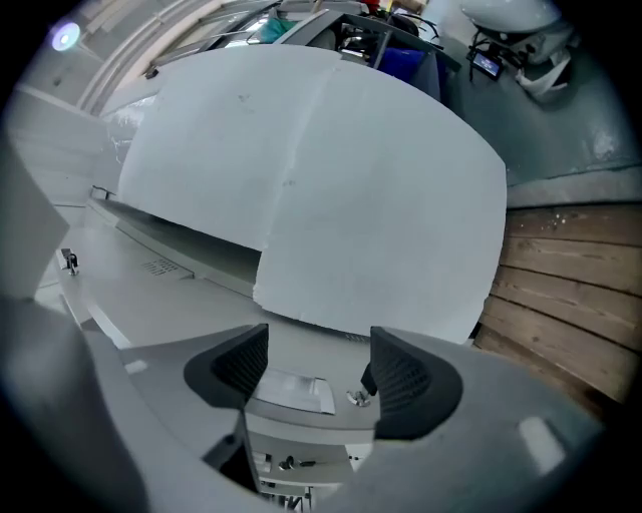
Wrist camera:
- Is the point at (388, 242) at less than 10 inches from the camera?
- Yes.
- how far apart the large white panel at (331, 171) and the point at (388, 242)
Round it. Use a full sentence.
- The large white panel at (331, 171) and the point at (388, 242) sit about 5 inches from each other.
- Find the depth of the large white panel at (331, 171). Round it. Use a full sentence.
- The photo places the large white panel at (331, 171) at a depth of 8 inches.
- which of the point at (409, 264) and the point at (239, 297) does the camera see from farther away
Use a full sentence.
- Of the pair the point at (409, 264) and the point at (239, 297), the one farther out is the point at (239, 297).
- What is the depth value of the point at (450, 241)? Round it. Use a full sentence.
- Looking through the camera, the point at (450, 241) is about 9 inches away.
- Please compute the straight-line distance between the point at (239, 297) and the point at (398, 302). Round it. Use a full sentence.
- The distance from the point at (239, 297) to the point at (398, 302) is 12 inches.
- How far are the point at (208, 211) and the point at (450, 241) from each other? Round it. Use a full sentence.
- Between the point at (208, 211) and the point at (450, 241), the distance is 17 inches.
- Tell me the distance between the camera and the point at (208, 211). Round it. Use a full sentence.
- Seen from the camera, the point at (208, 211) lies at a depth of 9 inches.
